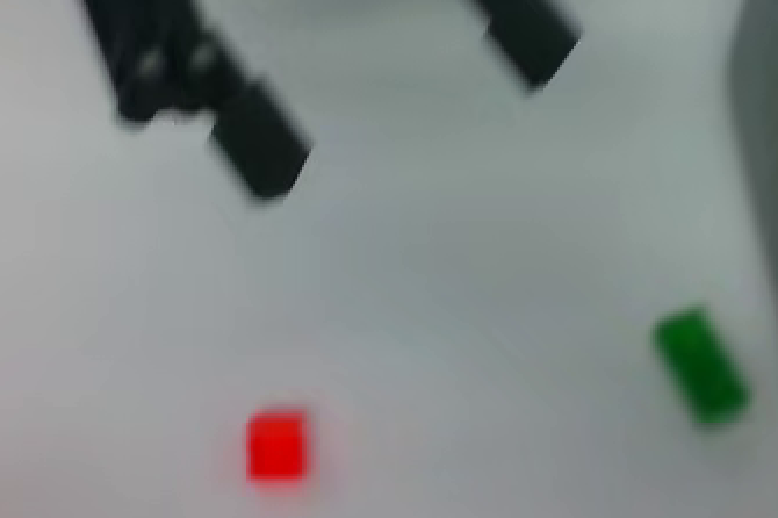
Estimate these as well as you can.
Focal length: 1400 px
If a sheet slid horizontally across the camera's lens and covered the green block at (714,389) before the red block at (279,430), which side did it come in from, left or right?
right
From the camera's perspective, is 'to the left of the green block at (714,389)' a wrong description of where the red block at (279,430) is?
no
